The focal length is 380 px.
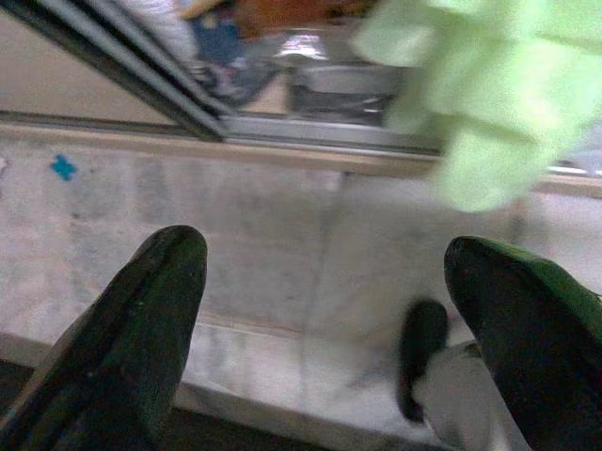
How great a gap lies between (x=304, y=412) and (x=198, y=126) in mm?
523

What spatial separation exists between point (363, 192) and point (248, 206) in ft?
0.69

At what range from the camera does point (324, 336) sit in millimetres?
677

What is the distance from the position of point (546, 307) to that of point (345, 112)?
21.29 inches

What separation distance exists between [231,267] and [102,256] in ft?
0.96

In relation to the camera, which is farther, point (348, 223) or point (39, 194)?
point (39, 194)

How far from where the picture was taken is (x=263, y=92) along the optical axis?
585 millimetres

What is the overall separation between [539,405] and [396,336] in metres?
0.61

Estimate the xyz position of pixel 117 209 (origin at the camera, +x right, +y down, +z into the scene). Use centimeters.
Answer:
(-38.2, -3.1, 78.3)

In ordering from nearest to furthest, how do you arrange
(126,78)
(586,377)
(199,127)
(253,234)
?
(586,377), (126,78), (199,127), (253,234)

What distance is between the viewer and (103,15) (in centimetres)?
32.8

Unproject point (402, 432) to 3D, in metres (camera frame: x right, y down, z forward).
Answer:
(0.166, 0.349, 0.641)

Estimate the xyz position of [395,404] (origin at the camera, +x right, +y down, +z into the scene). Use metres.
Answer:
(0.156, 0.304, 0.646)

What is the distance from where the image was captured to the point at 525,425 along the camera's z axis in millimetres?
72

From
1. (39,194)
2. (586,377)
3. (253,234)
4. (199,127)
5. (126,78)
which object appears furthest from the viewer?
(39,194)

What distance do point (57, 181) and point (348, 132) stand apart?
2.122 feet

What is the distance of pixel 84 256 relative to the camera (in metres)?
0.81

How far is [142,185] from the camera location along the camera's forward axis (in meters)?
0.77

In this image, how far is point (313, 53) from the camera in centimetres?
46.8

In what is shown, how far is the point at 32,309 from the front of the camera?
0.84m

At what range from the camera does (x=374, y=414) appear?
0.65m

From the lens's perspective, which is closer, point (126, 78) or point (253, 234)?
point (126, 78)

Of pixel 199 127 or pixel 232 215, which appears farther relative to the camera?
pixel 232 215
